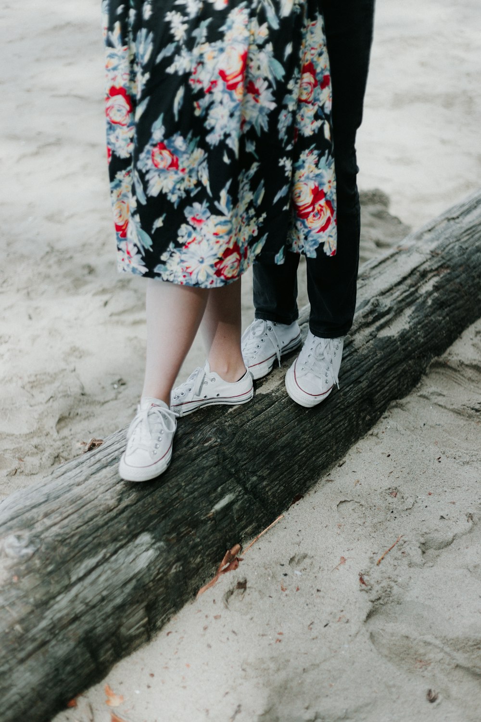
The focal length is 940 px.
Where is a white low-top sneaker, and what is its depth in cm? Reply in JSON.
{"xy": [148, 442], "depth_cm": 241.1}
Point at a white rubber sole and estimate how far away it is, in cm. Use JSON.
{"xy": [212, 402], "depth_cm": 264.5}
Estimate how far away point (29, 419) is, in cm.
318.8
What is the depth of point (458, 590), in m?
2.394
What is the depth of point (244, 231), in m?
2.309
